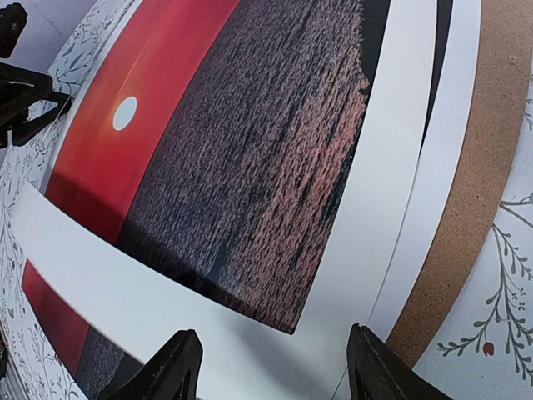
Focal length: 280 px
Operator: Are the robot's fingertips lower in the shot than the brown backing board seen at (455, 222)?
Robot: Yes.
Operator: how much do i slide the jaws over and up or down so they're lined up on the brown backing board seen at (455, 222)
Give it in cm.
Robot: To face the brown backing board seen at (455, 222) head-on, the hand should translate 7.0 cm to the right and 4.0 cm up.
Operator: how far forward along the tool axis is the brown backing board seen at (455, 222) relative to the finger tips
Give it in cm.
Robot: The brown backing board seen at (455, 222) lies ahead of the gripper tips, along the gripper axis, by 1.6 cm.
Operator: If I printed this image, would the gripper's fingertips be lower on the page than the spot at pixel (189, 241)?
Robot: Yes.
